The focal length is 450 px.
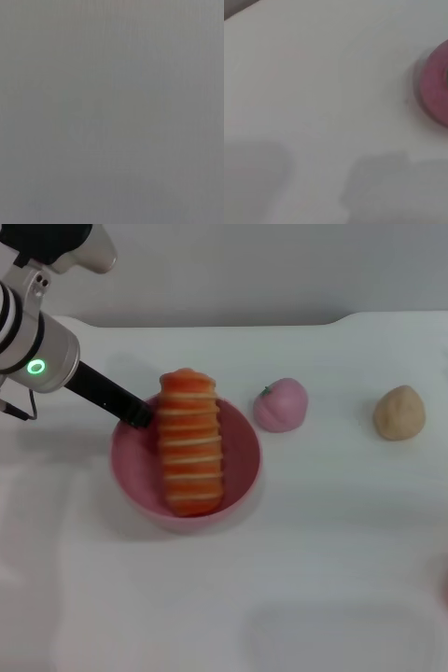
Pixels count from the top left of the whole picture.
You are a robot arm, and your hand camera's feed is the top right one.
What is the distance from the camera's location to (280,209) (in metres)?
0.270

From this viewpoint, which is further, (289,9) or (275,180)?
(289,9)

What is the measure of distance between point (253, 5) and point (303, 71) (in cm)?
6.9

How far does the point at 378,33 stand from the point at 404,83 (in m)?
0.047

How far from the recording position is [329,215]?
27.2cm

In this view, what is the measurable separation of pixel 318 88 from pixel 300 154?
2.03 inches

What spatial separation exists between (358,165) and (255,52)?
4.31 inches

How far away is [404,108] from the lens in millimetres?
315

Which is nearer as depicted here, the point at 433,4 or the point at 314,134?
the point at 314,134

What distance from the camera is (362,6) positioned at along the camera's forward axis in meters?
0.353

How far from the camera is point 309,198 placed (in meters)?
0.275

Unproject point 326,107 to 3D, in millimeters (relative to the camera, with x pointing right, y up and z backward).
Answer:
(-7, 3, -306)

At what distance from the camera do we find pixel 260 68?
1.028 feet

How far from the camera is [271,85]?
0.308 m

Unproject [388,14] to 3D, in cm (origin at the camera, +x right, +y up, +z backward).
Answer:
(4.1, 7.7, -35.3)

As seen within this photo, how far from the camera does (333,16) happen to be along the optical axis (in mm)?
344
